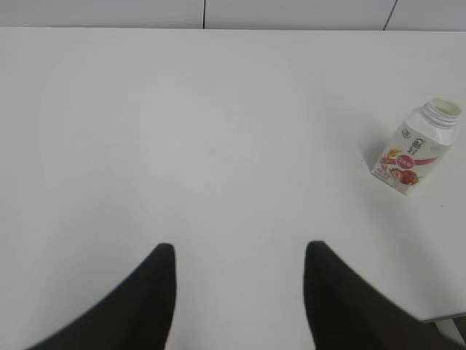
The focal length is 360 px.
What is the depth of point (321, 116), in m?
0.55
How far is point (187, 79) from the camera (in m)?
0.58
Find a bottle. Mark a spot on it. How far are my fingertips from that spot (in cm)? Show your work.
Where the fingertips would meet: at (241, 268), depth ≈ 12.0 cm
Bottle: at (426, 135), depth ≈ 39.7 cm
Forward = object depth - fingertip depth = 39.7 - 12.0 = 27.7 cm
Right of the fingertips ≈ 21.0 cm
Down from the fingertips ≈ -6.6 cm
Total distance = sqrt(forward^2 + right^2 + down^2) = sqrt(27.7^2 + 21.0^2 + (-6.6)^2) = 35.4 cm
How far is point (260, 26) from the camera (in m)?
0.72
